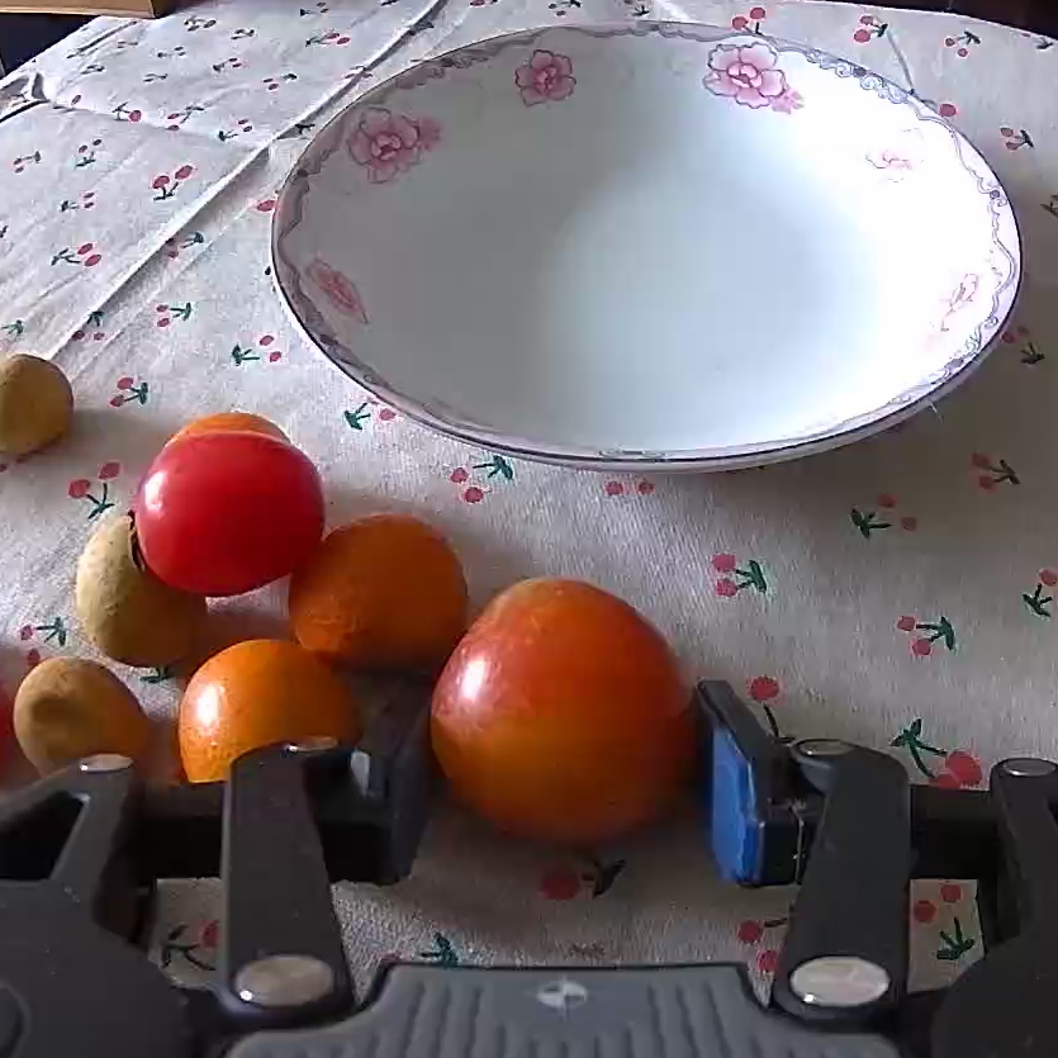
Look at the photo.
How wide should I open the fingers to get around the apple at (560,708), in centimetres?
about 4.1 cm
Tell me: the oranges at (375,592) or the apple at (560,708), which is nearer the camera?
the apple
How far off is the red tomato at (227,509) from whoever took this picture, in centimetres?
about 15.3 cm
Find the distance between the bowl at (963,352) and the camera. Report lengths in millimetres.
about 177 mm
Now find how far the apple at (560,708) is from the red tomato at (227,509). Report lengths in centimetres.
about 6.6 cm
